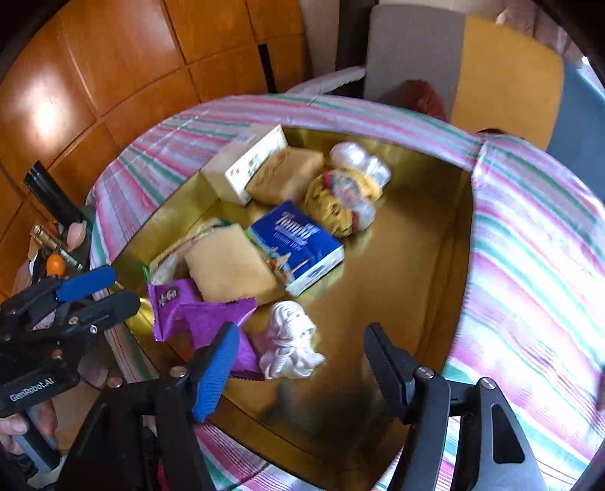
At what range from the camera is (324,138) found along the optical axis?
25.5 cm

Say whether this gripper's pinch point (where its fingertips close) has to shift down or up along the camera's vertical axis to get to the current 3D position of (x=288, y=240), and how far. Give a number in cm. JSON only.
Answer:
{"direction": "up", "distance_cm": 5.0}

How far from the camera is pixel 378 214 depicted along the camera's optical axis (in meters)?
0.215

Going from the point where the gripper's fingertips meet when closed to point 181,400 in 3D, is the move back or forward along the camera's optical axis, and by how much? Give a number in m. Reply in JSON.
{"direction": "back", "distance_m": 0.071}

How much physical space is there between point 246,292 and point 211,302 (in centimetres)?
2.7

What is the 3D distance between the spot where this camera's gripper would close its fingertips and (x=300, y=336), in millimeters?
20

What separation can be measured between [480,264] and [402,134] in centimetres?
23.5

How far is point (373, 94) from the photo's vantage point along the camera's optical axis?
73.6 centimetres

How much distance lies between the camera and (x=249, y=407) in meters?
0.141

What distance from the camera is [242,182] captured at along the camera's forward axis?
0.785ft

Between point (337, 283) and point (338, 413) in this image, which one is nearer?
point (338, 413)

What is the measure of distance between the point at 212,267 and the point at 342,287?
105mm

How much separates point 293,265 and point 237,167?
13.2cm

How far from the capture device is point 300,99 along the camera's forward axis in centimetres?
42.5

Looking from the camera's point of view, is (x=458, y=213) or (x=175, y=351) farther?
(x=458, y=213)

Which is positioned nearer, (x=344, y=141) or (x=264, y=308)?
(x=264, y=308)

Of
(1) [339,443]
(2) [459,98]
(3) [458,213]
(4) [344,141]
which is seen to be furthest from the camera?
(2) [459,98]

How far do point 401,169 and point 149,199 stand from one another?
0.360 meters

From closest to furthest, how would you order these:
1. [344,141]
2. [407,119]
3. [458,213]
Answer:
[458,213] → [344,141] → [407,119]

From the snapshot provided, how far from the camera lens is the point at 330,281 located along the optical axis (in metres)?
0.185

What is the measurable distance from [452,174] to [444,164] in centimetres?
1.3

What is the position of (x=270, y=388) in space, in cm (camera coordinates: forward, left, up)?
(14.8, 2.1, -9.5)

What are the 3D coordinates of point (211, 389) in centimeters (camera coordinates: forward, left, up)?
(7.4, 3.4, -5.1)

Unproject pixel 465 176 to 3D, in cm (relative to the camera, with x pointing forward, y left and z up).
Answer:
(18.4, -17.2, 8.4)

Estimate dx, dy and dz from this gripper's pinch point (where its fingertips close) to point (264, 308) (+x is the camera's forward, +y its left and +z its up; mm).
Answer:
(51, 29, -4)

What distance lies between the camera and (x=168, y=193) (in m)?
0.299

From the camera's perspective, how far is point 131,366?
16.7 cm
